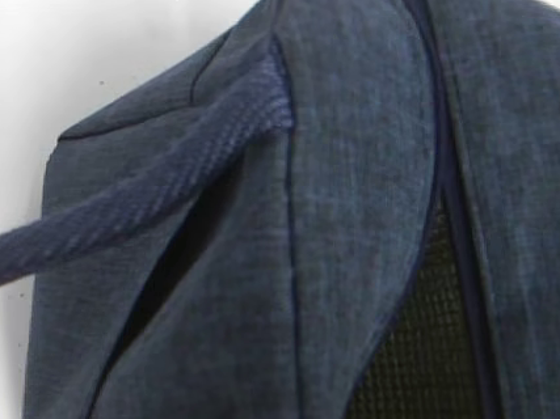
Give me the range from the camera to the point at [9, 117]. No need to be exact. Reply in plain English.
The camera is 0.28 metres from the point at [9, 117].

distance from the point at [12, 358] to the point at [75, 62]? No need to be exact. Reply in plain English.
They're about 0.13 metres apart.

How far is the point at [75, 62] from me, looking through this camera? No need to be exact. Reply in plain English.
Its depth is about 0.29 metres.

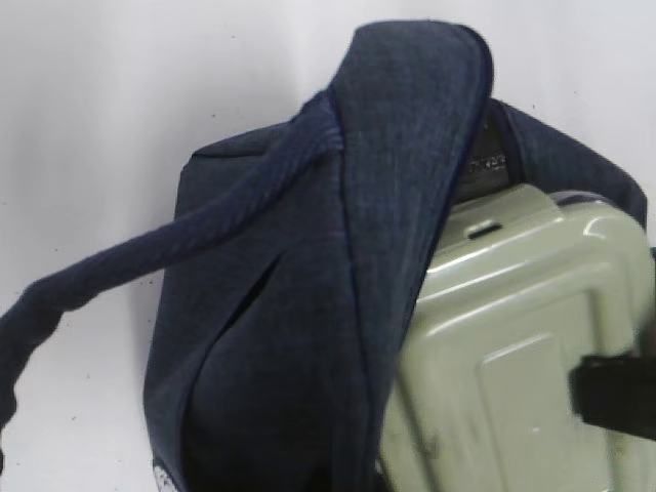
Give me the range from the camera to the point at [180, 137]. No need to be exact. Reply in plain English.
The camera is 0.29 metres from the point at [180, 137].

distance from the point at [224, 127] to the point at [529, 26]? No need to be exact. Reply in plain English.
They're about 0.22 metres apart.

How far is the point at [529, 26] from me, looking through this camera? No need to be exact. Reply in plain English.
Its depth is about 0.35 metres.

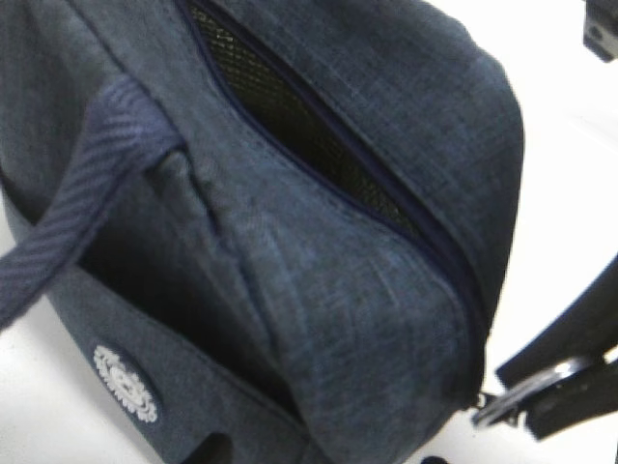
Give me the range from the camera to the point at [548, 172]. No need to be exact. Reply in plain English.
The camera is 0.30 metres from the point at [548, 172].

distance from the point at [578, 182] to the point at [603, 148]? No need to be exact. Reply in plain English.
They're about 0.04 metres apart.

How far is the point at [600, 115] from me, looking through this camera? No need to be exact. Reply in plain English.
Its depth is about 0.32 metres.

